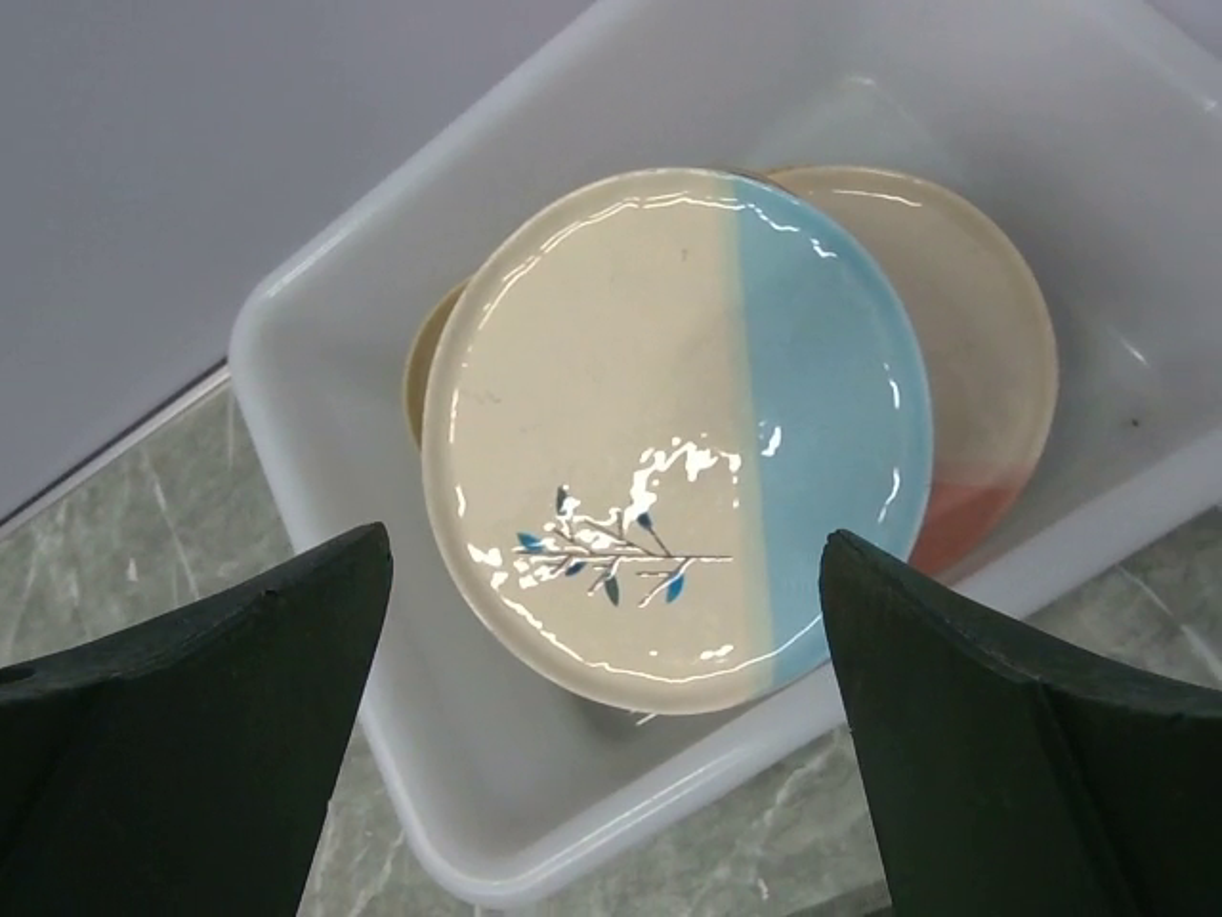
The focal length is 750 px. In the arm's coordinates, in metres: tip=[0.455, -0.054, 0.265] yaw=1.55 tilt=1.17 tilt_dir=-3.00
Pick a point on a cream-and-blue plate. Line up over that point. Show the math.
Cream-and-blue plate: at (680, 392)
Going straight down, the gripper lands at: (750, 596)
Gap right in the picture ≈ -0.021 m
Gap up in the picture ≈ 0.077 m
Picture right, in the arm's axes = (cos(yaw), sin(yaw)) = (cos(1.55), sin(1.55)) = (0.021, 1.000)
Picture up, in the arm's axes = (-sin(yaw), cos(yaw)) = (-1.000, 0.021)
Move = gap right × picture right + gap up × picture up = -0.021 × (0.021, 1.000) + 0.077 × (-1.000, 0.021) = (-0.077, -0.019) m
Target = tip + move = (0.455, -0.054) + (-0.077, -0.019) = (0.378, -0.073) m
Distance to move = √((-0.077)² + (-0.019)²) = 0.079 m
Already lined up (within 0.02 m)? 0.079 ≥ 0.02, so no
